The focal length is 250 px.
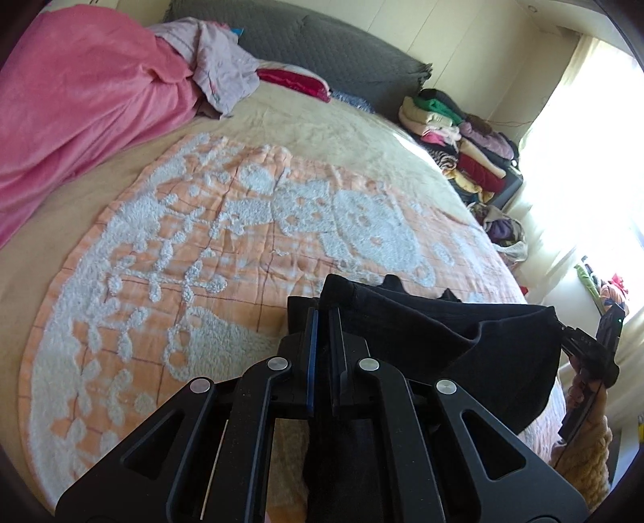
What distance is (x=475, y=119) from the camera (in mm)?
1464

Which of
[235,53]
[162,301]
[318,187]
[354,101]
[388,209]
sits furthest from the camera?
[354,101]

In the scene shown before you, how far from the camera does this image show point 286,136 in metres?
0.600

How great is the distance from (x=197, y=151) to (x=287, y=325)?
0.359 meters

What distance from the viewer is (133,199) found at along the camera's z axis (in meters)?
0.252

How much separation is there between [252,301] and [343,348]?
17.3cm

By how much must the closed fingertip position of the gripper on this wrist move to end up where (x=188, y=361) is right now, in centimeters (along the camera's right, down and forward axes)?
(-11.1, 5.3, 4.4)

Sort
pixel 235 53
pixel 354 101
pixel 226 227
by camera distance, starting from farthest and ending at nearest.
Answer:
pixel 354 101
pixel 235 53
pixel 226 227

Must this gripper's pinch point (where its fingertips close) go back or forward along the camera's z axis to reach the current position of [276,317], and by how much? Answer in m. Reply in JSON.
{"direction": "forward", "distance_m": 0.109}

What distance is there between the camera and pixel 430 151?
1.437 meters

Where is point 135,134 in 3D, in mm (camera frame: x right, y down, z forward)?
(-344, -227, 322)

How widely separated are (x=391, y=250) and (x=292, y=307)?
0.245 m

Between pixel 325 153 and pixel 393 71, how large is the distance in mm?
1551

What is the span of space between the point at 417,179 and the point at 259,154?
0.614 metres

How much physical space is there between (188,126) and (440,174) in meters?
1.041

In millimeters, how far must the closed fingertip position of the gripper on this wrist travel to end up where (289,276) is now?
156

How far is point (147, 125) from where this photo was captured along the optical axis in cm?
34.5

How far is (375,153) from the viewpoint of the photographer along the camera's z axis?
801mm

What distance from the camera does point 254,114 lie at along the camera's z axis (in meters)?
0.649

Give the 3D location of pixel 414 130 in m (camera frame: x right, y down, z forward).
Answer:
(0.658, -0.891, 1.511)

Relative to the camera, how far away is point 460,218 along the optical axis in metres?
0.732

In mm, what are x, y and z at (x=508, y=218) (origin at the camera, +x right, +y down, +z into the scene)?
(1331, -270, 1383)

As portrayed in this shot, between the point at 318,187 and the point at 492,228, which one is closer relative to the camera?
the point at 318,187

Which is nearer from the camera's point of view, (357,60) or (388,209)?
(388,209)

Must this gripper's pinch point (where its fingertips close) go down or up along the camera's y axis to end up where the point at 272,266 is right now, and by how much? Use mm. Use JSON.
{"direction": "up", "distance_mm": 23}

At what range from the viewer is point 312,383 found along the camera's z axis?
0.070 metres

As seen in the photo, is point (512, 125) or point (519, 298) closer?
point (519, 298)
